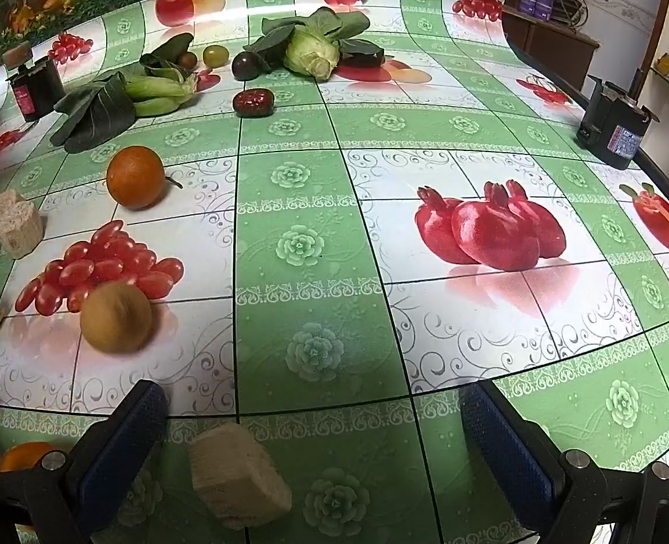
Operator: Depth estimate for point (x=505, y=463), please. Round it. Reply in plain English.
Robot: From where the picture was taken, point (x=505, y=463) is about 3 in away.
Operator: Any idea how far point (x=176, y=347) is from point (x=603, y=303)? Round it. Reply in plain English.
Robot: As the crow flies, point (x=176, y=347) to point (x=603, y=303) is 8 in.
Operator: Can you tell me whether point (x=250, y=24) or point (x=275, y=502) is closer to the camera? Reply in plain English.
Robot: Weighing point (x=250, y=24) against point (x=275, y=502) for camera distance, the nearer is point (x=275, y=502).
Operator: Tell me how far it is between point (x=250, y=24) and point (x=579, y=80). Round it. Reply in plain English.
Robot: The straight-line distance between point (x=250, y=24) and point (x=579, y=80) is 58 in.
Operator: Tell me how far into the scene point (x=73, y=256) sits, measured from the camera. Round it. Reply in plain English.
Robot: Point (x=73, y=256) lies at roughly 6 in from the camera.
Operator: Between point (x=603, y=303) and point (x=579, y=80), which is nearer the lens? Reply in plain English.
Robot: Point (x=579, y=80) and point (x=603, y=303) differ in depth, and the closer of them is point (x=603, y=303).
